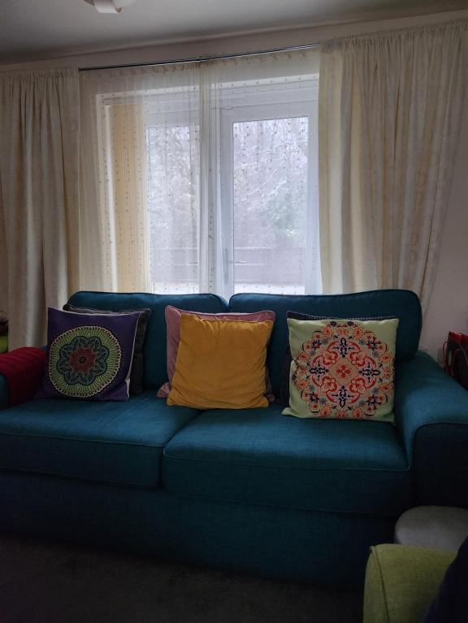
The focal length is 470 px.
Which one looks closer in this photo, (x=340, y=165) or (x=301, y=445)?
(x=301, y=445)

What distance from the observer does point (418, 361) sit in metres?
2.15

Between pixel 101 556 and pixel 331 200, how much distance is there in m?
2.14

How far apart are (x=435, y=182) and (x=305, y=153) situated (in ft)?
2.48

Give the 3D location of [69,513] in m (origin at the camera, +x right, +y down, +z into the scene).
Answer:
(-0.64, 0.79, 1.82)

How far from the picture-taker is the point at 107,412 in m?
2.01

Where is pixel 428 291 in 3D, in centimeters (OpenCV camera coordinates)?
(109, -11, 260)

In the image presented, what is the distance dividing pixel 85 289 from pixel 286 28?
2081 millimetres

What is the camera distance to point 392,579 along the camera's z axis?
94 centimetres

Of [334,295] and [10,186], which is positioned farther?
[10,186]

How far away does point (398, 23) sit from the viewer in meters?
2.55

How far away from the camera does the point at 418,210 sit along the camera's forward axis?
257 centimetres

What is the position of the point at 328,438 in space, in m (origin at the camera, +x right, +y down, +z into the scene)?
(0.35, 0.47, 1.71)

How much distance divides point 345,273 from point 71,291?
6.08ft

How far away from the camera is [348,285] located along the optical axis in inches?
107

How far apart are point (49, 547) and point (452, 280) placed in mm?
2407

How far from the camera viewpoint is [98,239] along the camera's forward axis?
315cm

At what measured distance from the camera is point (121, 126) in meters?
3.07

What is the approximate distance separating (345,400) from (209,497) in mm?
659

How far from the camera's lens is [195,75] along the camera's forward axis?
288cm

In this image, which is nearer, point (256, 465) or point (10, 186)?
point (256, 465)

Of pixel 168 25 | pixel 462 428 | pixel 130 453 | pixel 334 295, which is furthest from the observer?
pixel 168 25

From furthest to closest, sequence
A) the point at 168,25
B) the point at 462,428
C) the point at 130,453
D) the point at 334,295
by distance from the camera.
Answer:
the point at 168,25, the point at 334,295, the point at 130,453, the point at 462,428
